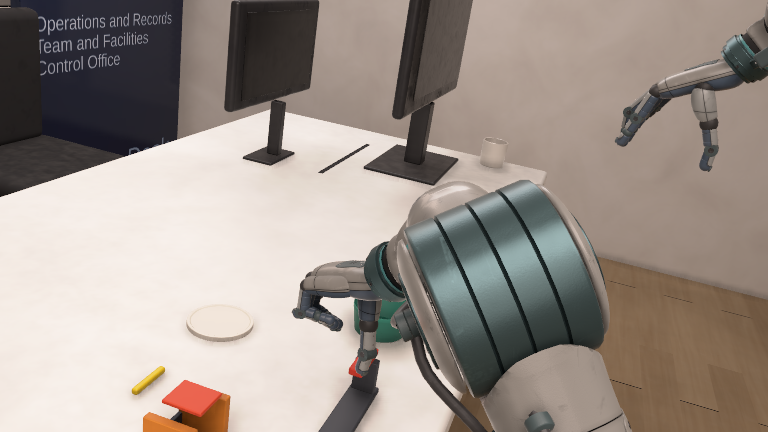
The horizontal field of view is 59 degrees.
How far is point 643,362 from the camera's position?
2806 millimetres

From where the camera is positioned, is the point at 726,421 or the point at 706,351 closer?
the point at 726,421

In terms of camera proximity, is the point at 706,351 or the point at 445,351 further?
the point at 706,351

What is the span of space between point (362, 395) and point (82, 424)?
39.4cm

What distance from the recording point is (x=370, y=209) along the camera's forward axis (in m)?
1.839

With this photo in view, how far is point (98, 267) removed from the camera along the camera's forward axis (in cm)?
131.1

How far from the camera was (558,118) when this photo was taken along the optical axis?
3.700 m

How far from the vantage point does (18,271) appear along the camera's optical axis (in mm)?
1252

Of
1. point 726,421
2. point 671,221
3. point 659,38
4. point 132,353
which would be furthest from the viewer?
point 671,221

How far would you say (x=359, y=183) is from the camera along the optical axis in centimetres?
203.4

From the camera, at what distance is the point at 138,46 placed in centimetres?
349.4

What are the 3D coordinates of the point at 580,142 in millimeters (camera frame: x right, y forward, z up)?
(1074, 3700, 402)

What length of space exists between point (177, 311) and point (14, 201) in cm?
61.4

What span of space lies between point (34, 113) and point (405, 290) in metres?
2.649

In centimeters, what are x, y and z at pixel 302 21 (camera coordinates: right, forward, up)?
(-25.5, 212.3, 61.0)

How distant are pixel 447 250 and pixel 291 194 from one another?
61.79 inches

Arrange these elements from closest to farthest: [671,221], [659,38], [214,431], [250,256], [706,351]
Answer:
[214,431], [250,256], [706,351], [659,38], [671,221]

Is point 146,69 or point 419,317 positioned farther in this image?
point 146,69

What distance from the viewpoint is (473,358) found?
0.307m

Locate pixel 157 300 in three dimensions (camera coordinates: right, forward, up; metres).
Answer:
(-0.411, 1.230, -0.153)

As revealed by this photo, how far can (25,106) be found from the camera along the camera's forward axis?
2526 millimetres

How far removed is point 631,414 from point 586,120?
68.56 inches

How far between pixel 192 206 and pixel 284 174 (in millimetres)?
394
